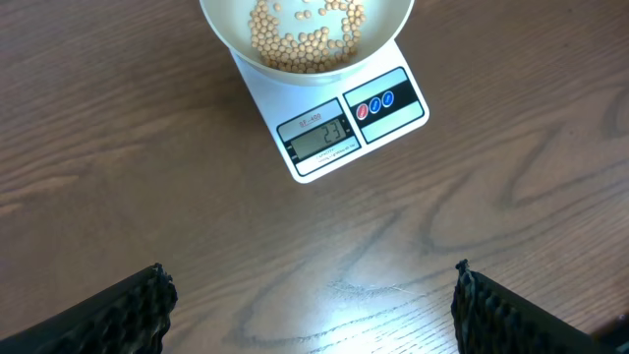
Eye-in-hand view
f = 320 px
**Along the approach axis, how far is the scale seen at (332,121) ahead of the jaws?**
234 mm

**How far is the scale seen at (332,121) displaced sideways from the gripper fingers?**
right by 15 mm

